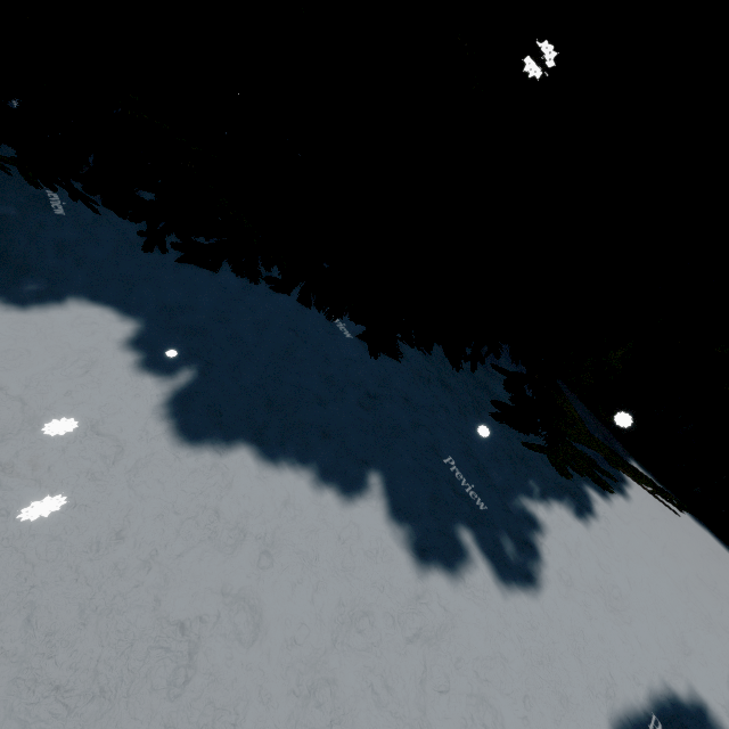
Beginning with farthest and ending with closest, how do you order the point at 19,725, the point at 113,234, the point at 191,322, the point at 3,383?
the point at 113,234, the point at 191,322, the point at 3,383, the point at 19,725

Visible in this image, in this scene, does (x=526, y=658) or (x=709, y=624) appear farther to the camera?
(x=709, y=624)

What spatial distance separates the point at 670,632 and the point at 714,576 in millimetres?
1555

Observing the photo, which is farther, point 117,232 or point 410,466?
point 117,232

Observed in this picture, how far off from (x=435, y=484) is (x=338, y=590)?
1441 millimetres

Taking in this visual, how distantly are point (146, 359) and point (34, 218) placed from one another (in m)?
2.32

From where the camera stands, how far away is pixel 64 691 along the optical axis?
6.03ft

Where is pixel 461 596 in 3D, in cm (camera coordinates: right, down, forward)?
(81, 192, 303)

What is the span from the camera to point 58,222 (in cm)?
407

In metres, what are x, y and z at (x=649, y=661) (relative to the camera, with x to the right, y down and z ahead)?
(2.60, 2.70, 3.32)

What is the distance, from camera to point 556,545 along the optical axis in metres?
3.81

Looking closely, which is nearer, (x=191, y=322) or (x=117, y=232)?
(x=191, y=322)

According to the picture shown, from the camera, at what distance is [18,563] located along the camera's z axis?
6.86 ft

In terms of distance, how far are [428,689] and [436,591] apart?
2.05 ft

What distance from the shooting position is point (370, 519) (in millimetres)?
3156

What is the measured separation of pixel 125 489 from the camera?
8.38ft

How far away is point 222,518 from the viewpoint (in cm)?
268

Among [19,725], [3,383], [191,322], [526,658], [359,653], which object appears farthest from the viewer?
[191,322]

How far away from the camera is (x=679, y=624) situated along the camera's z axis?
148 inches

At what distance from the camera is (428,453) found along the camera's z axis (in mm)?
3955

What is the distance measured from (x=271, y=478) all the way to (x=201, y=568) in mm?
805

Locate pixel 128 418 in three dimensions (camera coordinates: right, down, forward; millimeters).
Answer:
(-1882, 431, 2902)

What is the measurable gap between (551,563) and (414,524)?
5.11ft
